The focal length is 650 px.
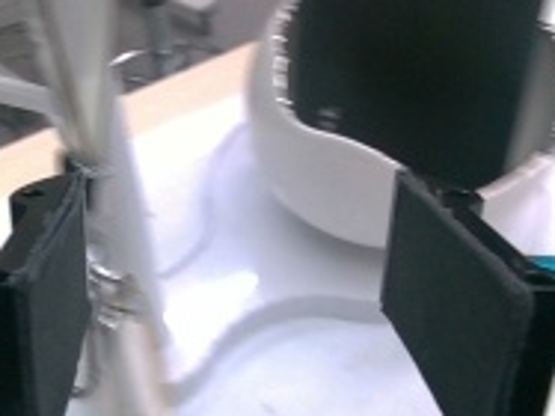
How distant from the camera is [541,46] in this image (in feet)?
0.924

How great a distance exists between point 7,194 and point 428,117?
0.796 ft

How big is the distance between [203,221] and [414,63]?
12.5 cm

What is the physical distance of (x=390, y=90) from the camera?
276mm

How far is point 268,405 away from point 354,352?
1.79 inches

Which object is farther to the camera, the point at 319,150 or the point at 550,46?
the point at 550,46

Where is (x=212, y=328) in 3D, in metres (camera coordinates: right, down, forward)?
(-0.029, 0.052, 0.276)

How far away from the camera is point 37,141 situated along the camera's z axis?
42.2 cm

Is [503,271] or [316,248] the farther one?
[316,248]

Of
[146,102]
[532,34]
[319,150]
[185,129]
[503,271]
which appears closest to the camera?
[503,271]

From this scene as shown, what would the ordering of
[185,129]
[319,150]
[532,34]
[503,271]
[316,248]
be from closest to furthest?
1. [503,271]
2. [319,150]
3. [532,34]
4. [316,248]
5. [185,129]

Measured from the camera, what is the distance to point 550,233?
1.104 feet

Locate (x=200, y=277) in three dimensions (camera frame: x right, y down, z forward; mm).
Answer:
(-37, 32, 297)

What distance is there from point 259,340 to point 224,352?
18mm

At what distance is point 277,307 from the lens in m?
0.290

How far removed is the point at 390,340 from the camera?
0.947ft

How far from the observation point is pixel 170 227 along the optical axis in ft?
1.059

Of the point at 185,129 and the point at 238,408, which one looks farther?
the point at 185,129

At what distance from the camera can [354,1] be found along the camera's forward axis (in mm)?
258

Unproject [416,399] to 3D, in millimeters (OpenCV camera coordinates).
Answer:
(55, 77, 268)

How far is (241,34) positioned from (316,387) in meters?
1.662

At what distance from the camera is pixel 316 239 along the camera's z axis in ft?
1.033

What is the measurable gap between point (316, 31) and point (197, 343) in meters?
0.137
